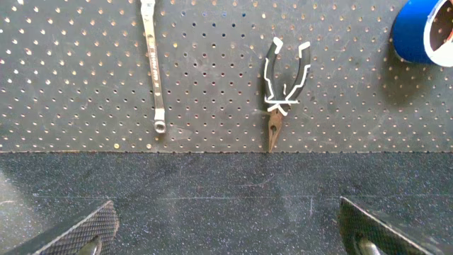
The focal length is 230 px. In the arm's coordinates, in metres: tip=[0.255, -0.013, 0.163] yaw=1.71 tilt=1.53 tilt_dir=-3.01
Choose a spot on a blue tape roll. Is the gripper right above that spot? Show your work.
Blue tape roll: pixel (413, 25)
Where the gripper would land: below the image
Offset right in the image ≈ 0.222 m
Offset up in the image ≈ 0.259 m
Image right, in the arm's axes = (cos(yaw), sin(yaw)) = (cos(1.71), sin(1.71)) = (-0.139, 0.990)
Image up, in the arm's axes = (-sin(yaw), cos(yaw)) = (-0.990, -0.139)
Move = offset right × image right + offset up × image up = 0.222 × (-0.139, 0.990) + 0.259 × (-0.990, -0.139) = (-0.287, 0.184) m
New position = tip + move = (0.255, -0.013) + (-0.287, 0.184) = (-0.032, 0.171) m
Length of the move = √((-0.287)² + 0.184²) = 0.341 m
Lined up (within 0.02 m)? 0.341 ≥ 0.02, so no
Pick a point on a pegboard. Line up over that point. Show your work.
Pegboard: pixel (373, 107)
Where the gripper would land: below the image
Offset right in the image ≈ 0.224 m
Offset up in the image ≈ 0.274 m
Image right, in the arm's axes = (cos(yaw), sin(yaw)) = (cos(1.71), sin(1.71)) = (-0.139, 0.990)
Image up, in the arm's axes = (-sin(yaw), cos(yaw)) = (-0.990, -0.139)
Move = offset right × image right + offset up × image up = 0.224 × (-0.139, 0.990) + 0.274 × (-0.990, -0.139) = (-0.302, 0.184) m
New position = tip + move = (0.255, -0.013) + (-0.302, 0.184) = (-0.047, 0.171) m
Length of the move = √((-0.302)² + 0.184²) = 0.354 m
Already lined up (within 0.02 m)? 0.354 ≥ 0.02, so no
